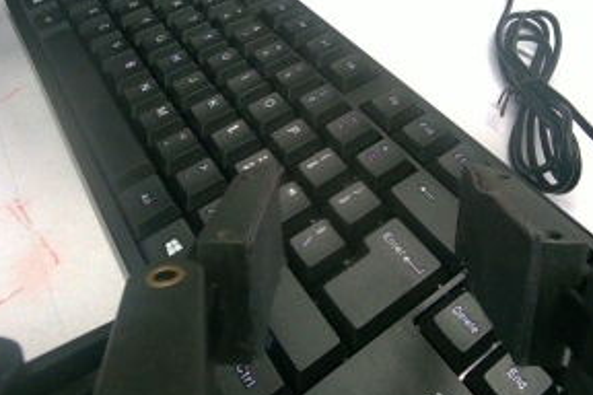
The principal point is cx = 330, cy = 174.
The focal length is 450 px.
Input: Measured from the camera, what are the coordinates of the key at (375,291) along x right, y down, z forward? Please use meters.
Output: (0.013, 0.035, 0.132)
